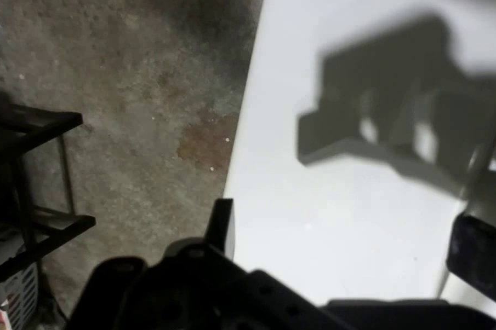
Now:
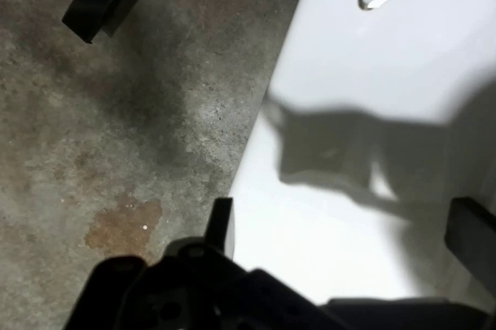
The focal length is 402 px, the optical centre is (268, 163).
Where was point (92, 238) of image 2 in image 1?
[183, 151]
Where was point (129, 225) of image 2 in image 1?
[213, 138]
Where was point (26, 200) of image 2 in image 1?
[123, 119]
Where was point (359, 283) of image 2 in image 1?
[352, 240]
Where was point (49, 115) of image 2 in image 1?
[128, 38]
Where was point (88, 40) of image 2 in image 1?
out of view
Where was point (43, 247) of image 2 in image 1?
[144, 160]
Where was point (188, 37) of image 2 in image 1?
out of view
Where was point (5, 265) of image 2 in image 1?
[117, 175]
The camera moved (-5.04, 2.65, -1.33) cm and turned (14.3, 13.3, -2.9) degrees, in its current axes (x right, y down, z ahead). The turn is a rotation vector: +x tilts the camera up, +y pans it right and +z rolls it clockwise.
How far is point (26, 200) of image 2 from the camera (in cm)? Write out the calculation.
In image 1: (123, 119)
Lens distortion: small
With the camera's turn undone = (123, 119) rotated by (-14.3, -13.3, 2.9) degrees = (5, 210)
Parallax in x = 5 - 26 = -21 px
Pixels from centre = 5 - 268 = -263 px
Depth = (focal length · move right - pixels from centre · move ahead) / parallax = (402 · (-5.04) - (-263) · (-1.33)) / (-21) = (-2026.08 - 349.79) / (-21) = -2375.87 / (-21) = 113.1 cm
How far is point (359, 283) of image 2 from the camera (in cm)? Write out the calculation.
In image 1: (352, 240)
Lens distortion: small
With the camera's turn undone = (352, 240) rotated by (-14.3, -13.3, 2.9) degrees = (253, 351)
Parallax in x = 253 - 359 = -106 px
Pixels from centre = 253 - 268 = -15 px
Depth = (focal length · move right - pixels from centre · move ahead) / parallax = (402 · (-5.04) - (-15) · (-1.33)) / (-106) = (-2026.08 - 19.95) / (-106) = -2046.03 / (-106) = 19.3 cm
